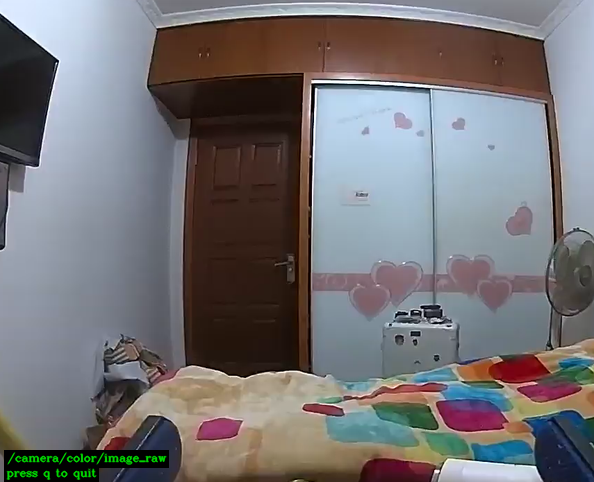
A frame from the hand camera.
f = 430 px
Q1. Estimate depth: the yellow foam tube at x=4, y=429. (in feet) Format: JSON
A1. {"answer_ft": 3.6}

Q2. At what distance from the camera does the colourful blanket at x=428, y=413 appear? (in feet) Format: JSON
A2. {"answer_ft": 2.9}

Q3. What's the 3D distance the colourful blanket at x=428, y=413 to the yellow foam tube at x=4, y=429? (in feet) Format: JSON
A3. {"answer_ft": 4.4}

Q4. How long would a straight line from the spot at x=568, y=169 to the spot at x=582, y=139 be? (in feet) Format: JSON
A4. {"answer_ft": 0.8}

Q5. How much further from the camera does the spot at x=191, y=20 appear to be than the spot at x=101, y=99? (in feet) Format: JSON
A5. {"answer_ft": 1.8}

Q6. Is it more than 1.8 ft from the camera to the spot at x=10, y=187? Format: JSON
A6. {"answer": true}

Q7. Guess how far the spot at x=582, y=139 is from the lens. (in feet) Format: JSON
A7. {"answer_ft": 6.4}

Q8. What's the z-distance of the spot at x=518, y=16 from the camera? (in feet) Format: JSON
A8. {"answer_ft": 7.3}

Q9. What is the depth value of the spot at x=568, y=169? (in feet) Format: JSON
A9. {"answer_ft": 7.0}

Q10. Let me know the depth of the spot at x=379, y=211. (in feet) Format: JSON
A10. {"answer_ft": 7.7}

